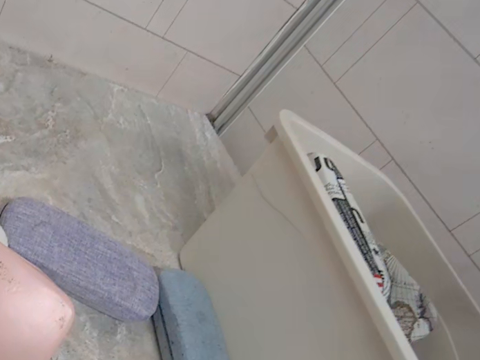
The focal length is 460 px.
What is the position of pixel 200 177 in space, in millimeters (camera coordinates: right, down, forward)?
(-60, -1, 696)

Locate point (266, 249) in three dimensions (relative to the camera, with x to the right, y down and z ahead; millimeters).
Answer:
(21, 62, 443)

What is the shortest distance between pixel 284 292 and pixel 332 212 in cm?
7.3

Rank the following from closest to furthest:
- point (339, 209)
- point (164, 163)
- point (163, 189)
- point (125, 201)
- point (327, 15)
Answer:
point (339, 209) < point (125, 201) < point (163, 189) < point (164, 163) < point (327, 15)

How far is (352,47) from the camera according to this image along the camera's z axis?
0.826m

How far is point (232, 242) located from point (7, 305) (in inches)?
9.89

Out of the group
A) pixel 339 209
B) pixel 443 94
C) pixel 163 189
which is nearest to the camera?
pixel 339 209

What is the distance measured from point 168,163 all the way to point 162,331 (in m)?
0.287

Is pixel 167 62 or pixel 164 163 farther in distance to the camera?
pixel 167 62

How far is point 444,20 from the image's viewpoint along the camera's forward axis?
76.4 cm

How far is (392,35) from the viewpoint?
2.619 ft

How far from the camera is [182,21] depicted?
72.7 cm

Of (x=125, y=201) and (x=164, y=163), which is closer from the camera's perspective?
(x=125, y=201)

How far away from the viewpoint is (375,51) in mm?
806

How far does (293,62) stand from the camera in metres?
0.873

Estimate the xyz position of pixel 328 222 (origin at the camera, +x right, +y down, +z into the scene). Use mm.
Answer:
(63, 35, 398)

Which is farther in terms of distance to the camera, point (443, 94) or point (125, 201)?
point (443, 94)

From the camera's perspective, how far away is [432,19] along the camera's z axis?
77.2 centimetres

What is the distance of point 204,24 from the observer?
0.754 metres

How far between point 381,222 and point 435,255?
0.223 ft

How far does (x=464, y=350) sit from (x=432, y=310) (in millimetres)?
46

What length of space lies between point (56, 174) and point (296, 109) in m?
0.491

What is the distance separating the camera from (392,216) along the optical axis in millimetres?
641
